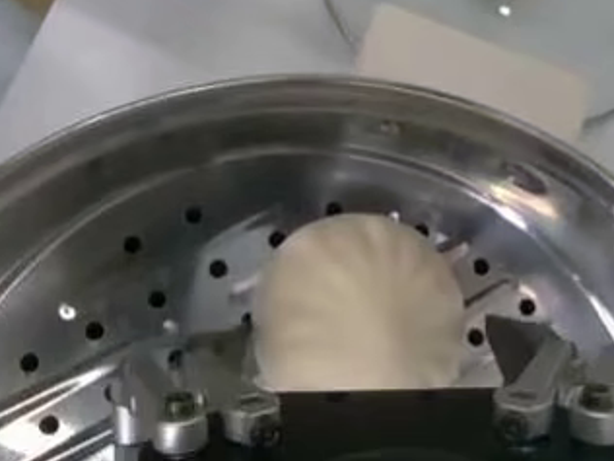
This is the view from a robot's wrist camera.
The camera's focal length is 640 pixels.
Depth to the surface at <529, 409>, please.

14.5 cm.

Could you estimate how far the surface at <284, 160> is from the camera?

26.1 cm.

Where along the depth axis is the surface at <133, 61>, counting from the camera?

40.1 cm.

